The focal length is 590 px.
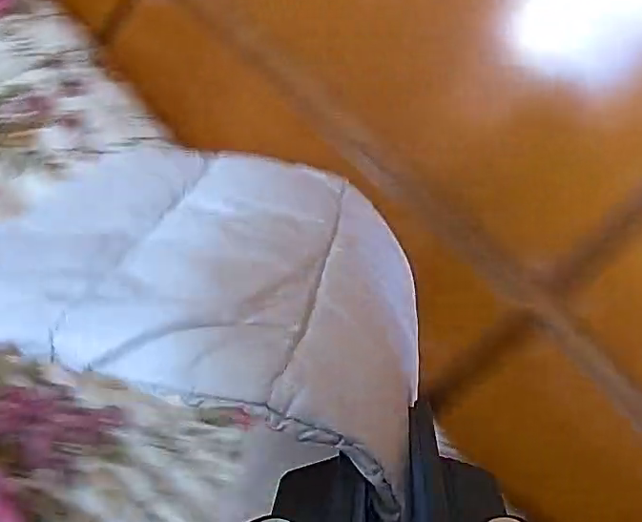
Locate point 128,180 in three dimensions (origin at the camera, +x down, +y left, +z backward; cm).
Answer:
(-2.2, 5.3, -15.3)

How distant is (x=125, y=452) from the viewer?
277 mm

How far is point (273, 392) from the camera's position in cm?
9.9

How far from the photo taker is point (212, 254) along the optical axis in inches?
5.03

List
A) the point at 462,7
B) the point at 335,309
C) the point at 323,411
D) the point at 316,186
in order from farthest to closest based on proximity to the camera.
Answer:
the point at 462,7 → the point at 316,186 → the point at 335,309 → the point at 323,411

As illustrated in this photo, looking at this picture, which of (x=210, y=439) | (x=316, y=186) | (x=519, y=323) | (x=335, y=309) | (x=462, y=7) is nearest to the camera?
(x=335, y=309)

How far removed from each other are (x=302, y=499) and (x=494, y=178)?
32.2cm

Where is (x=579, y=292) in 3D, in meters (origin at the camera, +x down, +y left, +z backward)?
(0.021, -0.175, -0.372)

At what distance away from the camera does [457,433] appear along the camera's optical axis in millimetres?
440

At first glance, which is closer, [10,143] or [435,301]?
[10,143]

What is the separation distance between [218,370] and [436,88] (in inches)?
12.27

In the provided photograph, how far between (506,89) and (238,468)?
280mm

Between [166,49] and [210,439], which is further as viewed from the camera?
[166,49]

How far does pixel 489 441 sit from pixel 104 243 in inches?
14.95

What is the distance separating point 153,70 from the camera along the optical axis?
0.444 metres

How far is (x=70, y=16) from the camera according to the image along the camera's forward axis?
443 mm

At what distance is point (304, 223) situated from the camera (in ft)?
0.468

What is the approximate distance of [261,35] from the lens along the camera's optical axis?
1.324ft

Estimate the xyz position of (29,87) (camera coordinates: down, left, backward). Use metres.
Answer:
(-0.123, 0.211, -0.370)

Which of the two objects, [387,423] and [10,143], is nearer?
[387,423]

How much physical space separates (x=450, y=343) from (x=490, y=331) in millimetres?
31

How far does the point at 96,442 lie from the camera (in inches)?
10.70
